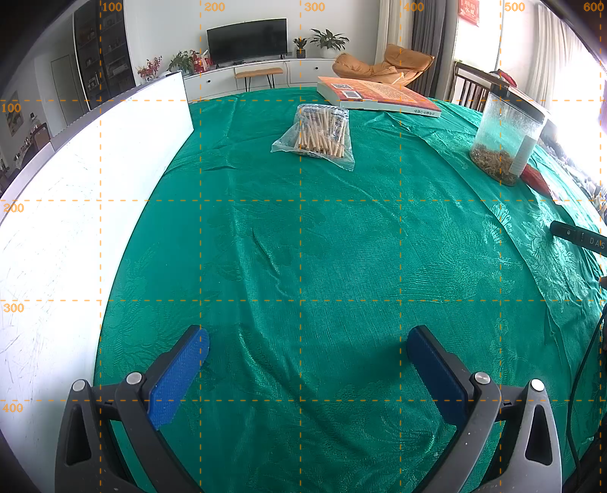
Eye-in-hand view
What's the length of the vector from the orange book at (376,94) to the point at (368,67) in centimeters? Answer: about 189.0cm
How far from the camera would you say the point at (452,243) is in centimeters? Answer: about 14.7cm
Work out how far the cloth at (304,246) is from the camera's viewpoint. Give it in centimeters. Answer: about 14.3cm
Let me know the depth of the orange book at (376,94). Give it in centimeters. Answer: about 30.5cm
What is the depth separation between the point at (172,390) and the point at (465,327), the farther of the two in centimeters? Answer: about 4.2cm
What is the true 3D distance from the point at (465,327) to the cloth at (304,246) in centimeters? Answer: about 11.1cm
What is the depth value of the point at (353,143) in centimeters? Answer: about 22.8cm
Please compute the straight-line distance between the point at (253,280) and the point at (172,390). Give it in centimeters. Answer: about 7.5cm
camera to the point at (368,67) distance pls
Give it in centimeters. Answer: about 147.4cm
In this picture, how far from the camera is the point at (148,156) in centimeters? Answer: about 16.8cm
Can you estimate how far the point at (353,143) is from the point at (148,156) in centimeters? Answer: about 21.1cm
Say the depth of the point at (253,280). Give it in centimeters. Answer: about 12.9cm
